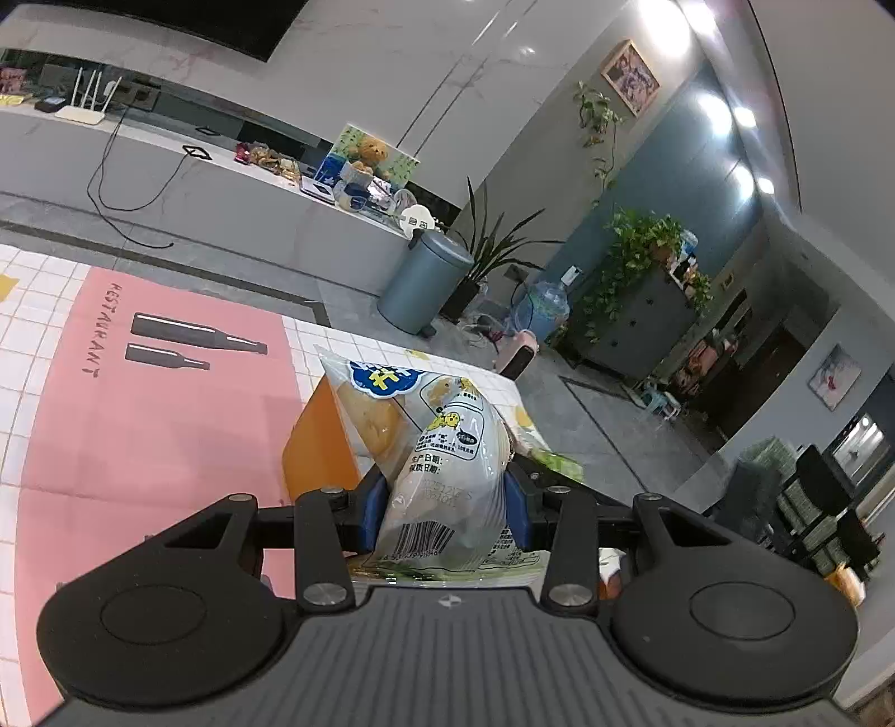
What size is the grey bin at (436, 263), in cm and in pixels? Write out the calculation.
Actual size ≈ 39.7 cm
Opposite edges: (394, 324), (450, 240)
Size in pixels = sqrt((450 - 394)^2 + (324 - 240)^2) = 101 px
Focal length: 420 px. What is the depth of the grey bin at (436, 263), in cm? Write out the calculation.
Distance from the camera = focal length * actual size / size in pixels = 420 * 39.7 / 101 = 165.1 cm
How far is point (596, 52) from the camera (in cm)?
147.9
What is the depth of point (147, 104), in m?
0.936
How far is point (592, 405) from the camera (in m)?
2.402
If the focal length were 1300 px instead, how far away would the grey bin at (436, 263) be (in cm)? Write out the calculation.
Distance from the camera = focal length * actual size / size in pixels = 1300 * 39.7 / 101 = 511.0 cm
